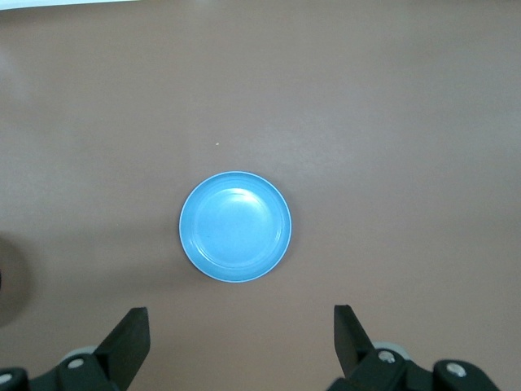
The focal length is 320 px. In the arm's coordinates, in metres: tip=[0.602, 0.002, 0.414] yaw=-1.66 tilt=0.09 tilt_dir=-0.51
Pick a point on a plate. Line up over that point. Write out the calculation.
Plate: at (236, 217)
Where the gripper would land: (246, 222)
Error right in the image ≈ -0.017 m
Error up in the image ≈ 0.010 m
Image right, in the arm's axes = (cos(yaw), sin(yaw)) = (cos(-1.66), sin(-1.66)) = (-0.089, -0.996)
Image up, in the arm's axes = (-sin(yaw), cos(yaw)) = (0.996, -0.089)
Move = error right × image right + error up × image up = -0.017 × (-0.089, -0.996) + 0.010 × (0.996, -0.089) = (0.011, 0.016) m
New position = tip + move = (0.602, 0.002) + (0.011, 0.016) = (0.613, 0.018) m
Distance to move = √(0.011² + 0.016²) = 0.019 m
Lined up before moving (within 0.02 m)? 0.019 < 0.02, so yes
